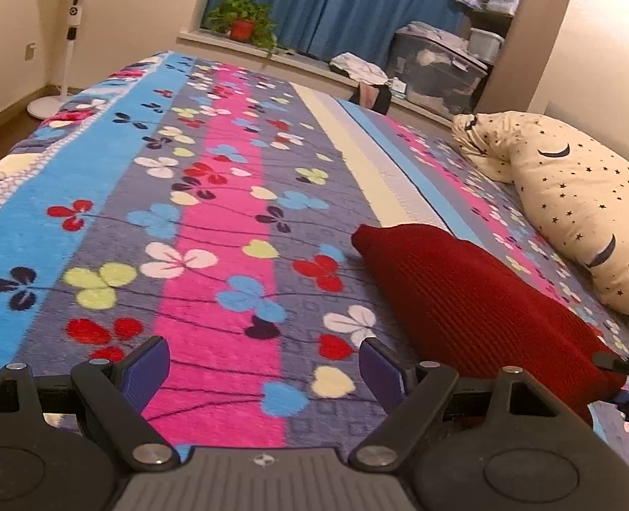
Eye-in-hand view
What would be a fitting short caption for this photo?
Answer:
Open gripper facing a colourful bed
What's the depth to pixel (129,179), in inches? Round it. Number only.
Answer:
18
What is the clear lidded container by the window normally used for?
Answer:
It is normally used for storing household items.
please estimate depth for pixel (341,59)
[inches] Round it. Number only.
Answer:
85
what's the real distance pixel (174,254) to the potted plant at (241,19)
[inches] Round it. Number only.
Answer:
80
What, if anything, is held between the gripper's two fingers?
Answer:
Nothing
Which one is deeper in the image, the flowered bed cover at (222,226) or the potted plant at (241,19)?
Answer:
potted plant
